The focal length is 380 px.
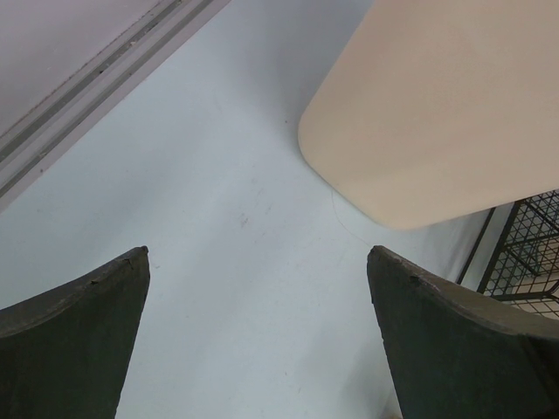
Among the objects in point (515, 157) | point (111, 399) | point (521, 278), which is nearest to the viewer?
point (111, 399)

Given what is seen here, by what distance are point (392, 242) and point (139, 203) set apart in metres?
0.27

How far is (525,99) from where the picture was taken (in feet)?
0.69

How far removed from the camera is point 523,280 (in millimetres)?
388

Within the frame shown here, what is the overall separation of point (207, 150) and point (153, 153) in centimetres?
5.4

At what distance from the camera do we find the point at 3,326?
0.07 metres

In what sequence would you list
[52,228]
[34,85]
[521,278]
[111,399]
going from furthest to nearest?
1. [521,278]
2. [34,85]
3. [52,228]
4. [111,399]

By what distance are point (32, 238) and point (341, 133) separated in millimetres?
283

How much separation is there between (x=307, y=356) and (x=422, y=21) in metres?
0.29

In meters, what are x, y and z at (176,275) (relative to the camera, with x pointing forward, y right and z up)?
(0.338, -0.094, -0.060)

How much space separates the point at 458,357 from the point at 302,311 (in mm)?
291

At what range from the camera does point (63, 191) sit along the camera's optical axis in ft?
1.07

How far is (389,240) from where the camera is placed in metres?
0.42

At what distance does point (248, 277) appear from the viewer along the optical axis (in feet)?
1.18

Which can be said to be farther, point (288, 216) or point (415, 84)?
point (288, 216)

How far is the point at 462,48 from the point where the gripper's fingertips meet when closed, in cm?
16.8

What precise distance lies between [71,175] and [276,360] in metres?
0.25

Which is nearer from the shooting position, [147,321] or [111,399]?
[111,399]

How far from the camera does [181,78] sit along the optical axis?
397mm

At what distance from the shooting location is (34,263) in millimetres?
304

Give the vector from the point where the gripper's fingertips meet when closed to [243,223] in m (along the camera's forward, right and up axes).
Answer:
(0.223, -0.027, 0.005)

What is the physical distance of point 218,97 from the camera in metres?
0.41

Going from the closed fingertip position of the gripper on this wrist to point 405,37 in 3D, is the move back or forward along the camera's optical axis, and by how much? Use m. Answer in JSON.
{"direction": "forward", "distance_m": 0.087}

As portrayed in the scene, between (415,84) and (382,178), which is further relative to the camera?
(382,178)

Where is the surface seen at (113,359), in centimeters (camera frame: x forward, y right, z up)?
(11.2, -5.1, -4.6)

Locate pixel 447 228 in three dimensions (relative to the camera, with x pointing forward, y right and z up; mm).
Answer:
(453, 199, -22)

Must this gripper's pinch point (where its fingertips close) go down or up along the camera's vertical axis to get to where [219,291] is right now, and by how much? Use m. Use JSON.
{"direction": "down", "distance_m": 0.057}
